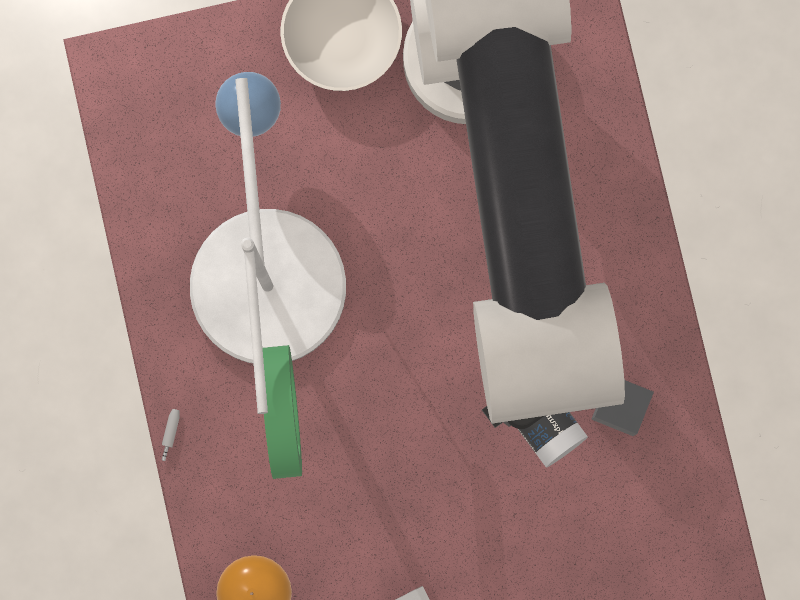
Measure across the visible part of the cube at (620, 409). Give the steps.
Actual size ≈ 4.4 cm
Edges: (613, 427), (631, 383)
Size in the image = √((631 − 613)² + (427 − 383)²) = 48 px
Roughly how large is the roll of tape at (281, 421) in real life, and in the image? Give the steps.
Actual size ≈ 10.8 cm
Edges: (274, 347), (287, 477)
Size in the image = √((287 − 274)² + (477 − 347)²) = 131 px
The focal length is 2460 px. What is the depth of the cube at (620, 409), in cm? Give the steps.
Distance = focal length × actual size / size in the image = 2460 × 4.4 / 48 = 225.5 cm
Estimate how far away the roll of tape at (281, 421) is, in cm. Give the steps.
Distance = focal length × actual size / size in the image = 2460 × 10.8 / 131 = 202.8 cm
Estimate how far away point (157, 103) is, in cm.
234.1
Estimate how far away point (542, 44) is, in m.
1.846
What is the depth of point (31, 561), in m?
2.968
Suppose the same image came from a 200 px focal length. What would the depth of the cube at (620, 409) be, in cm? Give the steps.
Distance = focal length × actual size / size in the image = 200 × 4.4 / 48 = 18.3 cm
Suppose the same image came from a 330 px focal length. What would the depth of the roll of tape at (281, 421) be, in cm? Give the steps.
Distance = focal length × actual size / size in the image = 330 × 10.8 / 131 = 27.2 cm
